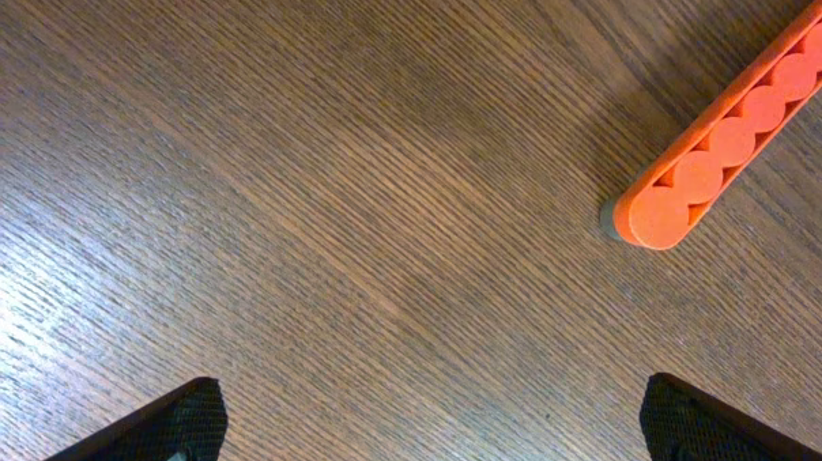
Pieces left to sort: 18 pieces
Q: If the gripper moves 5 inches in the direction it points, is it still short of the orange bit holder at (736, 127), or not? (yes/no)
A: no
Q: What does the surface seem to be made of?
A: It seems to be made of wood or a wood-look material, with a visible grain.
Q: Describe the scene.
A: A long orange object with a row of round shapes along its top lies at the upper right of a brown wood-grain surface, running out of view. Two dark gripper fingers show at the bottom corners, and the rest of the surface is clear.
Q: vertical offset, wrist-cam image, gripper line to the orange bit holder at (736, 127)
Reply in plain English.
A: The orange bit holder at (736, 127) is 1.8 inches up.
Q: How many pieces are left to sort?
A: There are 18 pieces left to sort.
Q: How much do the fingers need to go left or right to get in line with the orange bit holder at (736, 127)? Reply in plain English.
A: 3.4 inches to the right, approximately.
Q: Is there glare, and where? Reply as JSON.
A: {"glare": true, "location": "left side"}
